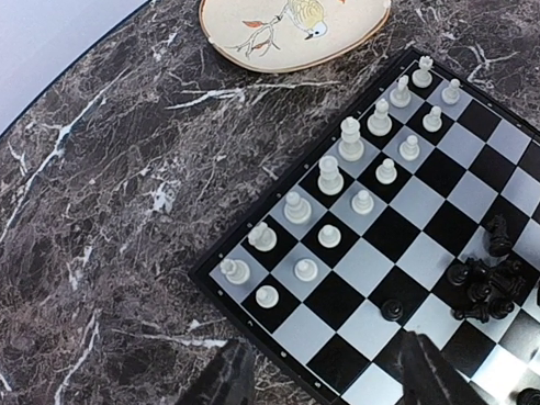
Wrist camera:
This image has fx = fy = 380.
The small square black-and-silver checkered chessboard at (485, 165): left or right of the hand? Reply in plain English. My answer: right.
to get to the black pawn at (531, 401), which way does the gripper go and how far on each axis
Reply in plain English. The black pawn at (531, 401) is 14.4 cm right, 14.5 cm down and 4.5 cm forward.
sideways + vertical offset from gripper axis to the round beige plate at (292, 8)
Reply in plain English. That's 3.2 cm left and 7.5 cm up.
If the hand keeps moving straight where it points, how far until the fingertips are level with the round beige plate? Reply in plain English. Estimated 34.9 cm.
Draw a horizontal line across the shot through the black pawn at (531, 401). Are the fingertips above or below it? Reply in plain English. The fingertips appear above the black pawn at (531, 401) in the shot.
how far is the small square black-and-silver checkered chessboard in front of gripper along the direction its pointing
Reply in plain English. Around 19.3 cm forward.
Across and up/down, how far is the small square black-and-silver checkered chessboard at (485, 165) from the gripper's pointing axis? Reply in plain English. The in-plane displacement from the gripper axis to the small square black-and-silver checkered chessboard at (485, 165) amounts to 13.0 cm right and 3.5 cm down.
